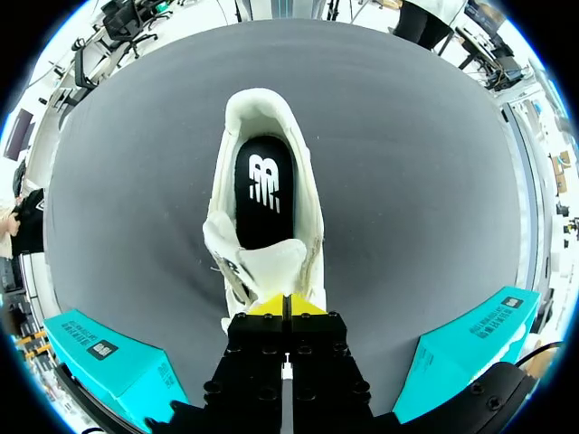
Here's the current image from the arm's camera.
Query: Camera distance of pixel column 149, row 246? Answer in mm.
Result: ~216 mm
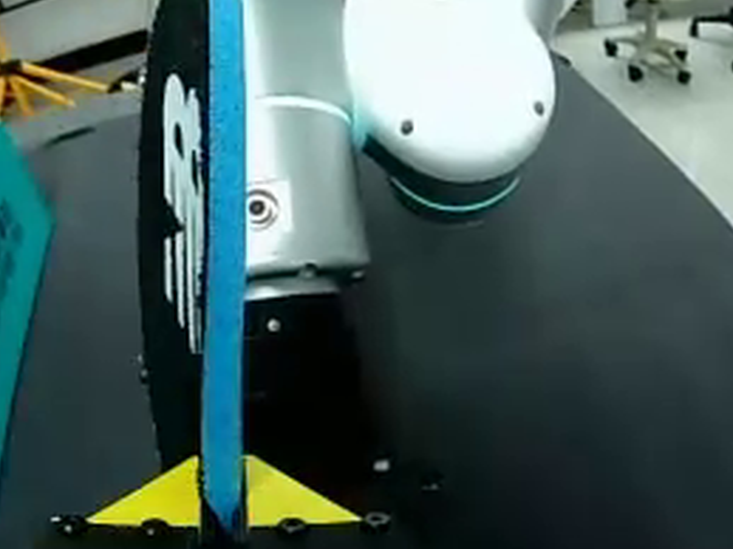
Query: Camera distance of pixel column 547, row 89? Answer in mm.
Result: ~277 mm
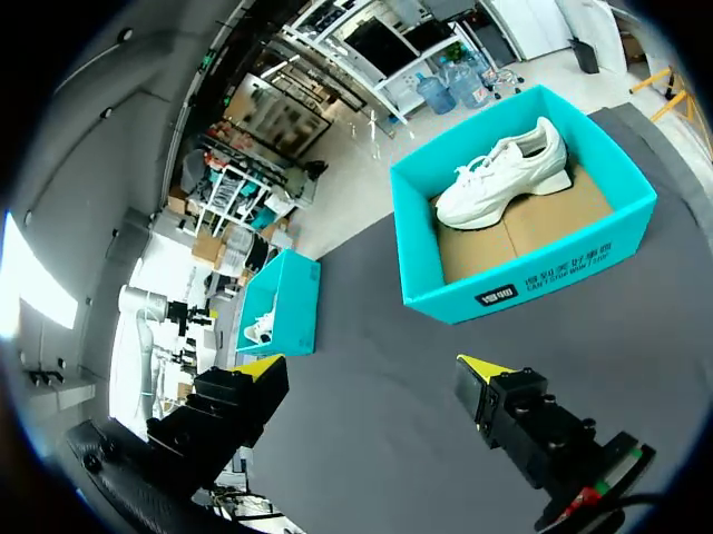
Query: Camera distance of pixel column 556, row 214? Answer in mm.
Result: ~300 mm
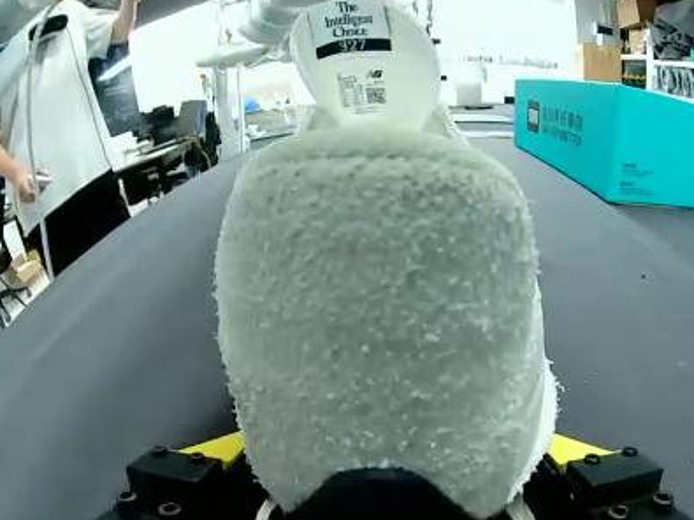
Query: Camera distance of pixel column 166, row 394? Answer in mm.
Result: ~167 mm
